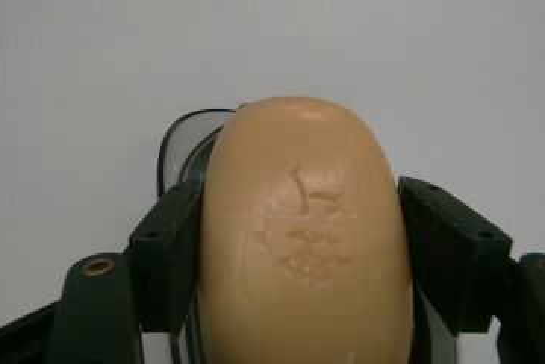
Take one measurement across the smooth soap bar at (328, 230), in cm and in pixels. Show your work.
True size ≈ 5.2 cm
Edge pixels: (202, 230), (403, 230)
Size in the image = 403 - 202 = 201 px
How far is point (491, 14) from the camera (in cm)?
25.4
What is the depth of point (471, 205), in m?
0.173
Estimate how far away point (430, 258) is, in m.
0.080
